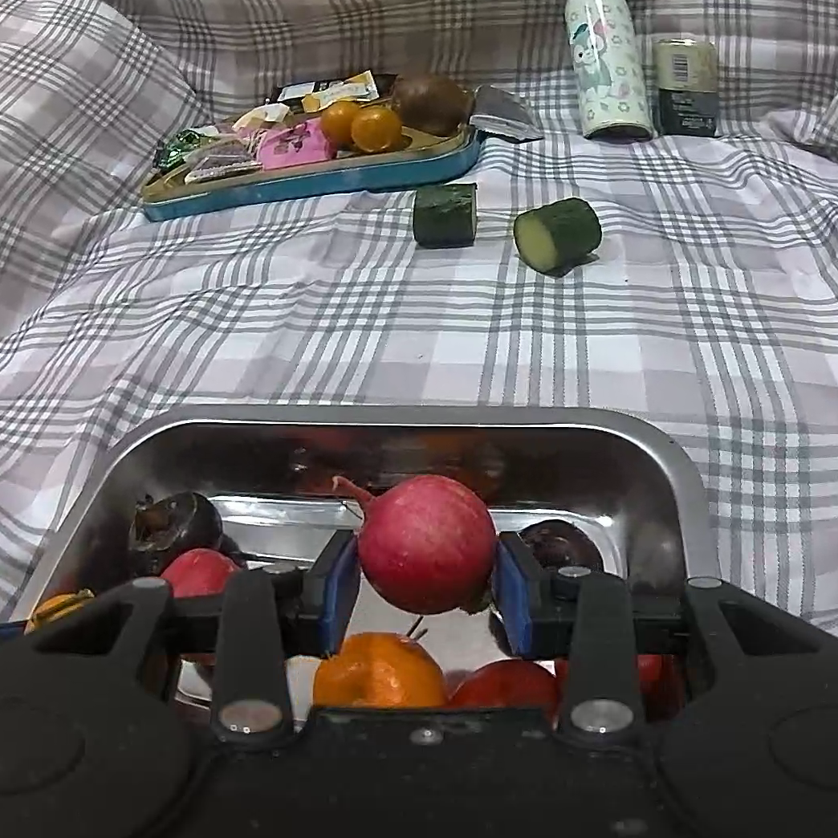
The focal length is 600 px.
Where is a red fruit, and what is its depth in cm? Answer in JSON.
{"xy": [427, 544], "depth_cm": 12.5}
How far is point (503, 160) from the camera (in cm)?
43.4
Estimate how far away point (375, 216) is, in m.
0.390
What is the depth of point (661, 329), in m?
0.276
